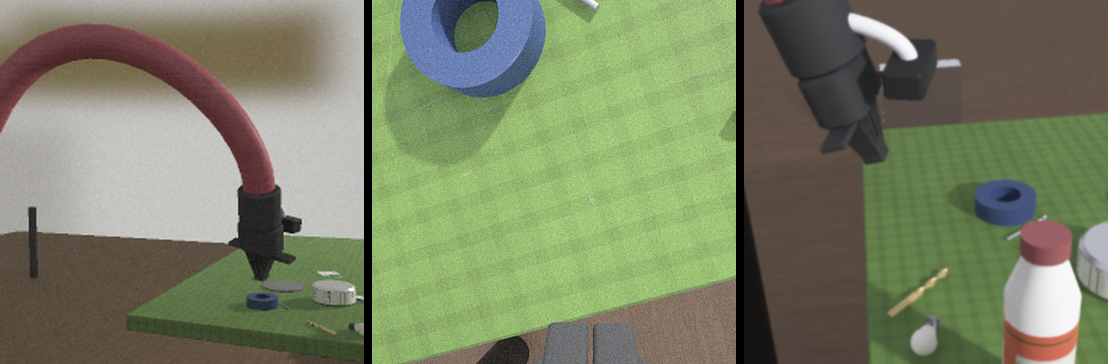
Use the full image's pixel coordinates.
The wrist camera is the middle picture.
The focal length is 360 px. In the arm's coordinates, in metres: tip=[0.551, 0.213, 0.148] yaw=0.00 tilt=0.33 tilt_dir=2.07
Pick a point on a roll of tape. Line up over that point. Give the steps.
Roll of tape: pixel (483, 63)
Where the gripper would land: (621, 267)
Offset right in the picture ≈ -0.061 m
Offset up in the picture ≈ 0.090 m
Picture right, in the arm's axes = (cos(yaw), sin(yaw)) = (cos(0.00), sin(0.00)) = (1.000, 0.000)
Picture up, in the arm's axes = (-sin(yaw), cos(yaw)) = (0.000, 1.000)
Move = offset right × picture right + offset up × picture up = -0.061 × (1.000, 0.000) + 0.090 × (0.000, 1.000) = (-0.061, 0.090) m
Target = tip + move = (0.551, 0.213) + (-0.061, 0.090) = (0.490, 0.303) m
Distance to move = √((-0.061)² + 0.090²) = 0.109 m
Lined up before the move (within 0.02 m)? 0.109 ≥ 0.02, so no
